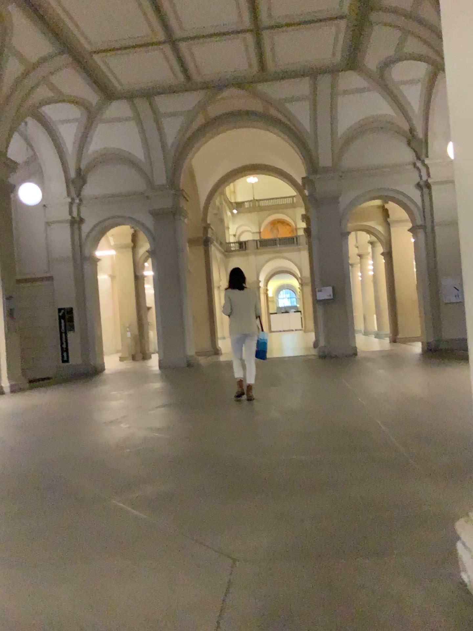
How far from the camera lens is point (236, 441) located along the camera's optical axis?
14.2 feet

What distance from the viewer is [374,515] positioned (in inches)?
99.6

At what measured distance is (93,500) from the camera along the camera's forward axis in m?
3.08

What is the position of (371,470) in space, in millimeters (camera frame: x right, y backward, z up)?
(839, -3260, -979)

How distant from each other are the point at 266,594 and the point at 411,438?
2432mm

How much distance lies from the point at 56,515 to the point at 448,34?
9.51 ft

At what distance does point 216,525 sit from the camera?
2568mm

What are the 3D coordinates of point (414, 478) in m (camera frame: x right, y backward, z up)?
(1.03, -3.05, -0.96)

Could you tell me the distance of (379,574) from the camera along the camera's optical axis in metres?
1.96

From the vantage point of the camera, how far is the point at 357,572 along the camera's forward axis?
1993mm

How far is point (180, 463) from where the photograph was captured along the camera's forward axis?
3775 millimetres

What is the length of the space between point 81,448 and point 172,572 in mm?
2554

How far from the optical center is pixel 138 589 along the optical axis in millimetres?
2002

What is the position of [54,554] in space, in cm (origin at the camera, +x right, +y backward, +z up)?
(-83, -237, -109)

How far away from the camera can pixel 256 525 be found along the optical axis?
253 cm
